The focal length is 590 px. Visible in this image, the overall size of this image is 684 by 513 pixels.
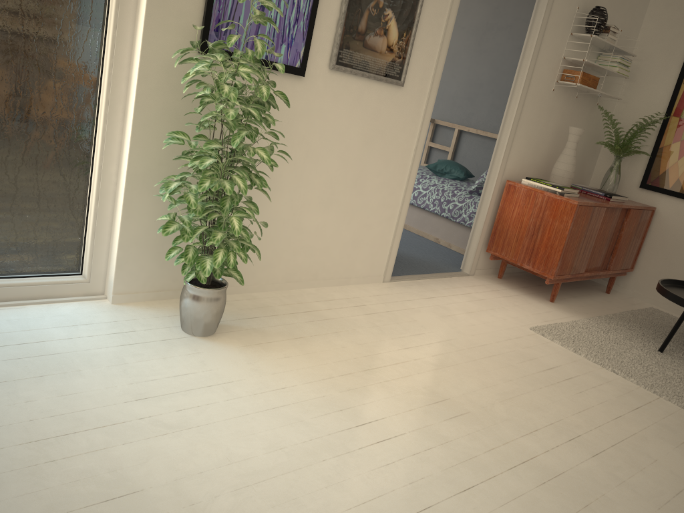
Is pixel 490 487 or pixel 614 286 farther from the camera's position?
pixel 614 286

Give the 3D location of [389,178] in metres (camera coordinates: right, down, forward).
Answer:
(0.28, -0.42, 3.42)

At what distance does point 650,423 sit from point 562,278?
1494mm

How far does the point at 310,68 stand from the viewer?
2.82m

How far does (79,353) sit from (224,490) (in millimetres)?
860

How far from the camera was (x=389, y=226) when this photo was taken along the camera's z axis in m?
3.56

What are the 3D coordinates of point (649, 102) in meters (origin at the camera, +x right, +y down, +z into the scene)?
(2.40, -1.17, 4.63)

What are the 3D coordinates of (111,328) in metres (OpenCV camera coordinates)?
(-0.92, 0.30, 2.36)

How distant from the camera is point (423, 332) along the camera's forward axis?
3030 millimetres

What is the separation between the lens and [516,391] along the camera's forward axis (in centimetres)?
260

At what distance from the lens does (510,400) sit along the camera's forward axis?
251 centimetres

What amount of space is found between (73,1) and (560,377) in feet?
8.67

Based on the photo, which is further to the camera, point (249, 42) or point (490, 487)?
point (249, 42)

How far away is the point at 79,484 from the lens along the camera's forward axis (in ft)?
4.98

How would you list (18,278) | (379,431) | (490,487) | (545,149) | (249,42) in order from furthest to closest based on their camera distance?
(545,149) > (249,42) > (18,278) > (379,431) > (490,487)

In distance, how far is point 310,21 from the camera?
2.71 metres

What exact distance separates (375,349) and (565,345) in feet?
4.03

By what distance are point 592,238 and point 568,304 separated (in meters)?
0.48

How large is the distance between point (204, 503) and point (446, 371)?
1.39 meters

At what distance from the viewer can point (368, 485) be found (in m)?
1.76

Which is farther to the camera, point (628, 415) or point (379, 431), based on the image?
point (628, 415)

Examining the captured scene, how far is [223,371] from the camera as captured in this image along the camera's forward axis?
222cm

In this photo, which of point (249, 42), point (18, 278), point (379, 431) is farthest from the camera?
point (249, 42)
